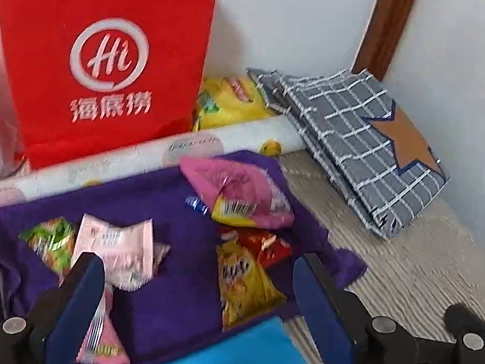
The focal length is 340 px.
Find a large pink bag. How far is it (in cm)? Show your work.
Location: (243, 191)
Edges: (189, 183), (290, 206)
Size in the image = √((290 − 189)² + (206 − 183)²) = 104 px
Real size ≈ 11.2 cm
Depth = focal length × real size ÷ size in the image = 340 × 11.2 ÷ 104 = 36.6 cm
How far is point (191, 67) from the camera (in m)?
0.381
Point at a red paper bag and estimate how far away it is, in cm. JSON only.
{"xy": [106, 55], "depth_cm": 33.0}
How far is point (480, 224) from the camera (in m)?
0.478
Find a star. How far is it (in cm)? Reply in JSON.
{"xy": [408, 139], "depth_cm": 51.1}
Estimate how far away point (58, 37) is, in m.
0.295
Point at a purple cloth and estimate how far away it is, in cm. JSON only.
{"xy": [171, 300], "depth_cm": 30.1}
